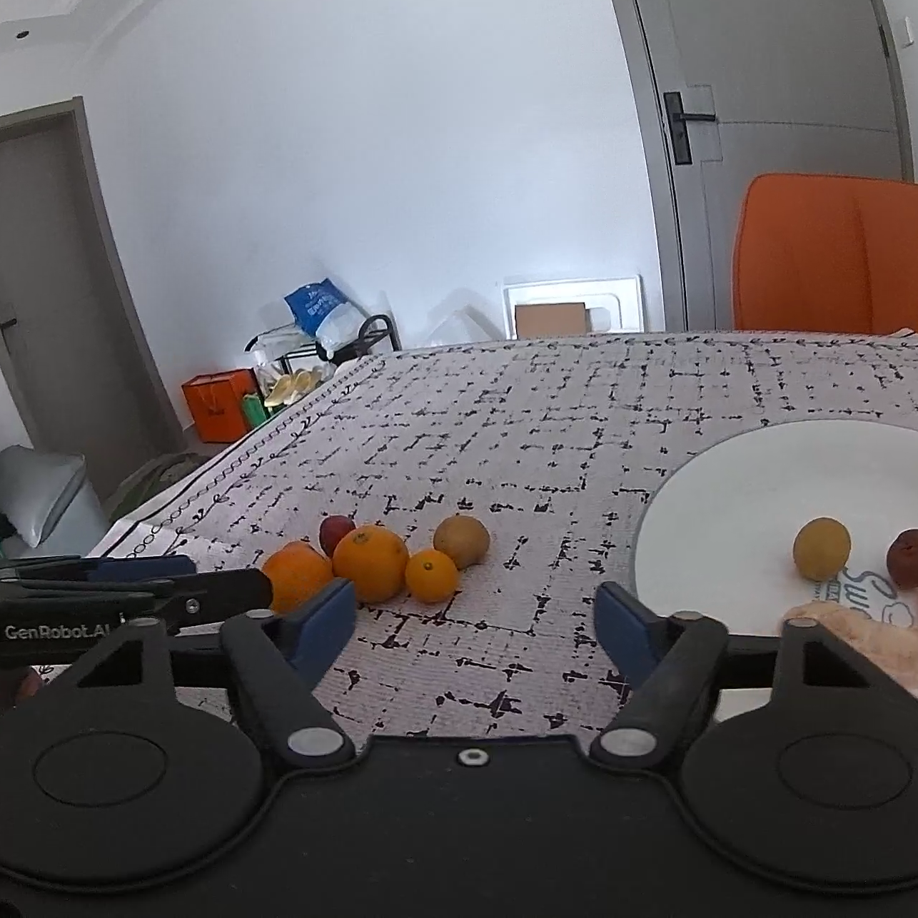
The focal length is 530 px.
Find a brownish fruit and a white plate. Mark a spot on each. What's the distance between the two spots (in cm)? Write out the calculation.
Brownish fruit: at (464, 539), depth ≈ 25.4 cm
White plate: at (717, 530), depth ≈ 21.5 cm
Gap in the image plane ≈ 11.1 cm
Depth gap = 25.4 − 21.5 = 3.9 cm
Straight-line distance = √(gap in the image plane² + depth gap²) = √(11.1² + 3.9²) = 11.8 cm
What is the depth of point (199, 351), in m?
2.41
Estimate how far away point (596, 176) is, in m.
1.46
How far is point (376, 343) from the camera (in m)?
1.95
